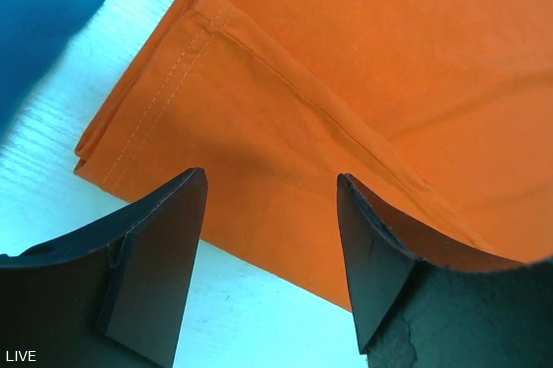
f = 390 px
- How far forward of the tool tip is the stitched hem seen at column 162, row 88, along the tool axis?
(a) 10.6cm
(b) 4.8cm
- b
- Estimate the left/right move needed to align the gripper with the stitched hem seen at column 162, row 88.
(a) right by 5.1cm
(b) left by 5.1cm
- b
